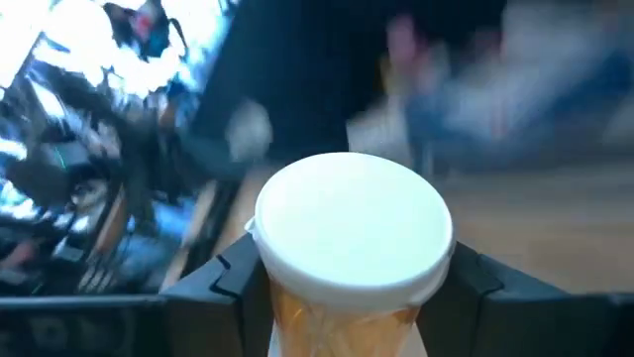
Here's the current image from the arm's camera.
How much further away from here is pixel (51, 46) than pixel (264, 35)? ~96.7 cm
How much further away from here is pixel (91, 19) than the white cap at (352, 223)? ~131.4 cm
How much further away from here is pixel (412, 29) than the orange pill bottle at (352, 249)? ~33.9 cm
